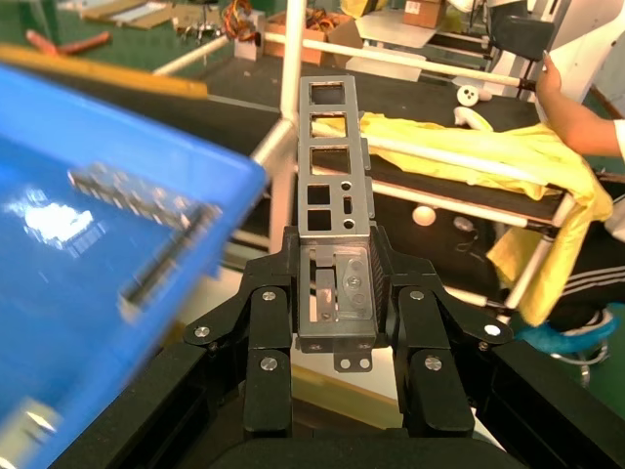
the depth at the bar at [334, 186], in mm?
About 171 mm.

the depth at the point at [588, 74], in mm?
About 2277 mm.

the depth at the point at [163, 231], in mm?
About 375 mm.

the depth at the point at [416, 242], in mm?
About 1440 mm.

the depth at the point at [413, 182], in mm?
About 1072 mm.

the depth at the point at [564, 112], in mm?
About 1258 mm.

